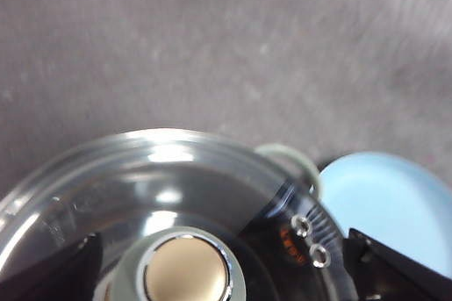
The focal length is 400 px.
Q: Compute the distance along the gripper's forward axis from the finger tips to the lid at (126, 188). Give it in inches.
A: Approx. 6.0 inches
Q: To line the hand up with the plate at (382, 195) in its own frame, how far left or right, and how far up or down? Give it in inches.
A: 7.4 inches to the right and 5.1 inches down
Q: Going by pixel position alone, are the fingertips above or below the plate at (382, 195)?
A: Below
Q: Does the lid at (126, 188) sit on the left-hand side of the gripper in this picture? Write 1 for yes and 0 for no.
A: 1
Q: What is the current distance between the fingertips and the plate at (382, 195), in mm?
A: Approx. 388 millimeters
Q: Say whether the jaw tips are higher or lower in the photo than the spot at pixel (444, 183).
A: Lower
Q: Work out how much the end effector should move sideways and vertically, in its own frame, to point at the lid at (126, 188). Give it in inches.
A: 2.8 inches to the left and 1.9 inches down
